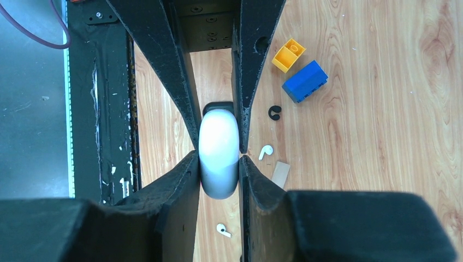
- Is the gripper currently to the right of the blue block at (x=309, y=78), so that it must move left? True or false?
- False
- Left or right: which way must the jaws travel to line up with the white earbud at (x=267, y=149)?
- Right
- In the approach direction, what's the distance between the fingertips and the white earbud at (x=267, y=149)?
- 15.9 centimetres
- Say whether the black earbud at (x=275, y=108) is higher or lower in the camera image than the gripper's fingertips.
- Higher
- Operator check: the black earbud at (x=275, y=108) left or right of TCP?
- Right
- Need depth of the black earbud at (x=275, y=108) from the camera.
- 42.0 centimetres
